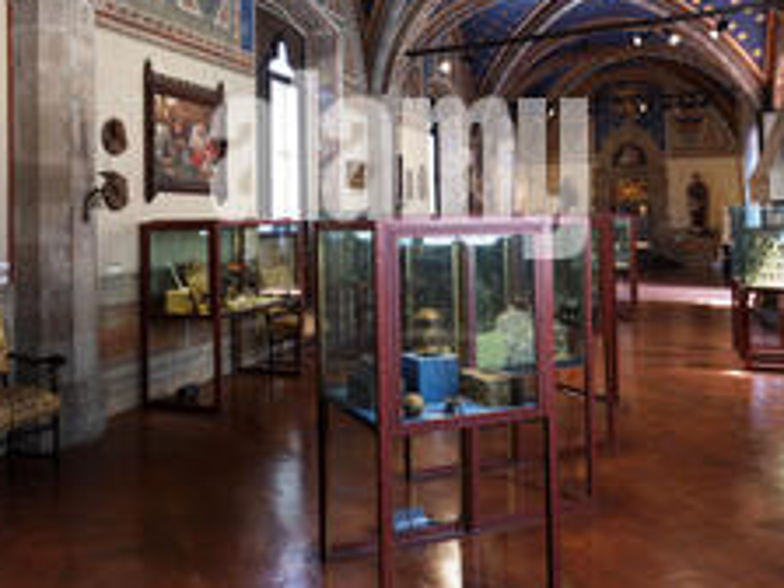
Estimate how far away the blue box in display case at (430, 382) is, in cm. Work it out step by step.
Edge pixels: (402, 375), (459, 375)
Physical size ≈ 25.5 cm
Size in pixels = 459 - 402 = 57 px
Focal length ≈ 790 px
Depth = focal length · physical size / size in pixels = 790 · 25.5 / 57 = 353.4 cm
